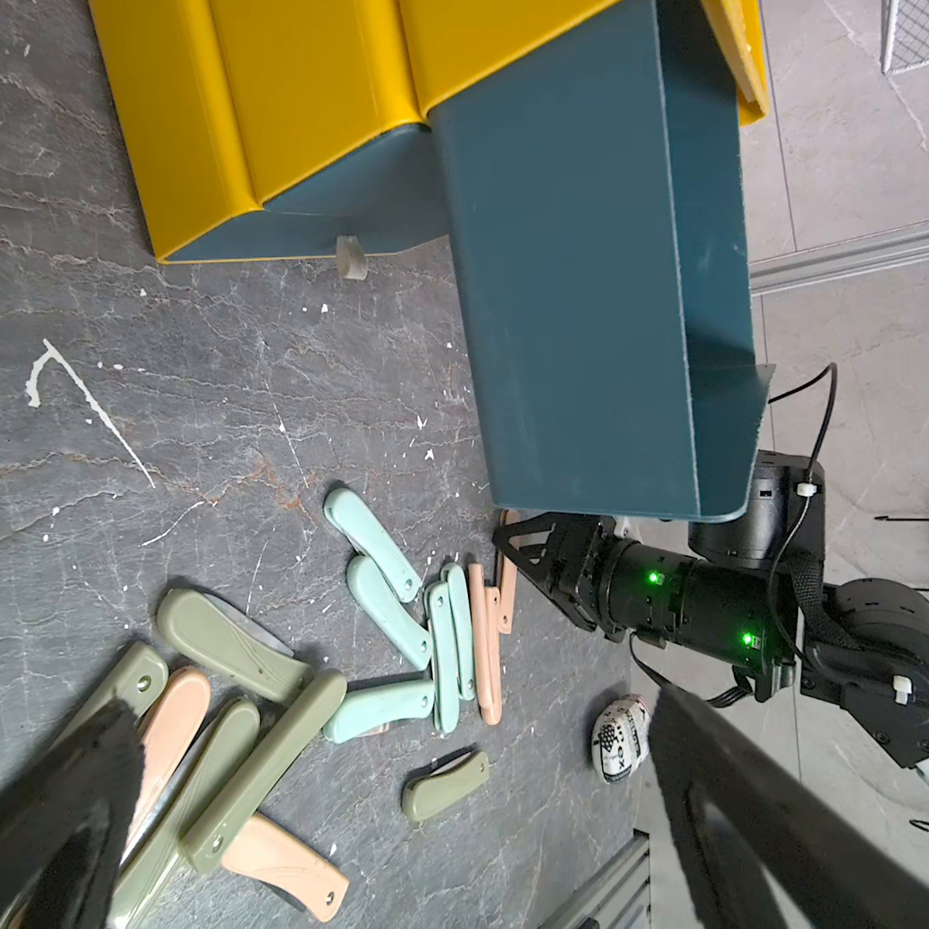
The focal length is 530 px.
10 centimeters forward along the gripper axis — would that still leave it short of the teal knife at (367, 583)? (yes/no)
Yes
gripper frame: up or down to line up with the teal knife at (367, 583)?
Down
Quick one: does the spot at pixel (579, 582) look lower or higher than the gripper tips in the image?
Higher
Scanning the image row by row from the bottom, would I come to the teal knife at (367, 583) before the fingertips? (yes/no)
No
